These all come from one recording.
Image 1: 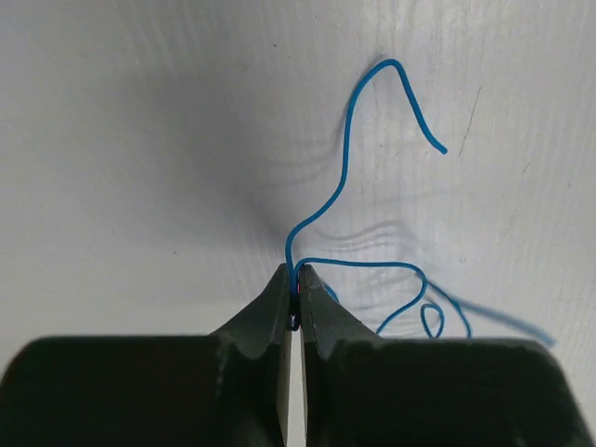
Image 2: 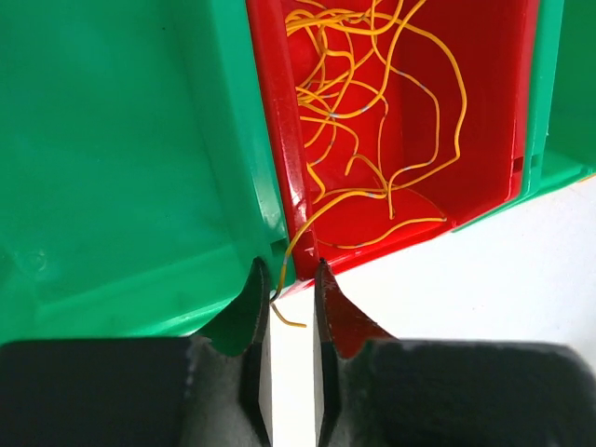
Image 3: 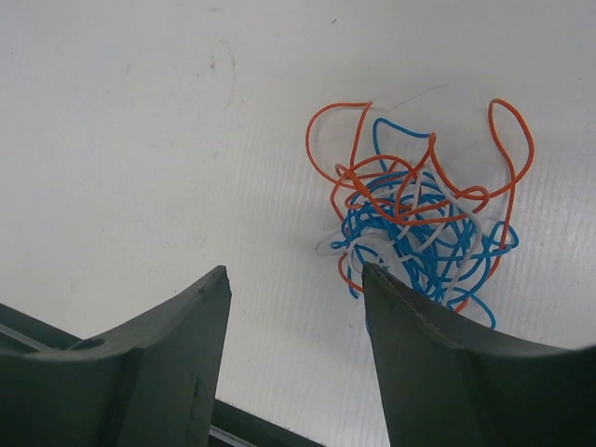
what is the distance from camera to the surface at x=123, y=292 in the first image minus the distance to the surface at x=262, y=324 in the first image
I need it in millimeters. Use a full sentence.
The surface at x=123, y=292 in the first image is farther by 86 mm.
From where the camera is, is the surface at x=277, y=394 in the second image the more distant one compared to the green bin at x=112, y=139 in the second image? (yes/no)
yes
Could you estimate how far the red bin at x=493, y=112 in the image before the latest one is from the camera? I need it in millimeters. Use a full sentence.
The camera is 163 mm from the red bin at x=493, y=112 in the image before the latest one.
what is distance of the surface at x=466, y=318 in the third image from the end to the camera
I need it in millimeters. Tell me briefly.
That's 182 mm.
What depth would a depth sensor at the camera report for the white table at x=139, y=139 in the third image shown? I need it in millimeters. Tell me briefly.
271 mm.
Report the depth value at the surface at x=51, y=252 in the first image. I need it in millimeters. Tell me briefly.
Looks like 156 mm.
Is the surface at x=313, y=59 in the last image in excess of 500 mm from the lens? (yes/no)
no
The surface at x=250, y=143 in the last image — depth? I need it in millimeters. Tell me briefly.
That's 236 mm.
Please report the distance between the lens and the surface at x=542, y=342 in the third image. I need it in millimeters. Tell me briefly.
181 mm.
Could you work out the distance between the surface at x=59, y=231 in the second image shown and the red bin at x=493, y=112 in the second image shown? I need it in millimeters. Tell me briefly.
Approximately 208 mm.
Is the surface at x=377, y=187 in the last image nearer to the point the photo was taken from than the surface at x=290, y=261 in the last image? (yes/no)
yes
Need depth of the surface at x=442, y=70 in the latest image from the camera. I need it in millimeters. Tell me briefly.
189 mm from the camera.
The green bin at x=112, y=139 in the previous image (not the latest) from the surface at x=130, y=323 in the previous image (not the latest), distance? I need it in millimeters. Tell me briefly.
Around 85 mm, point to point.
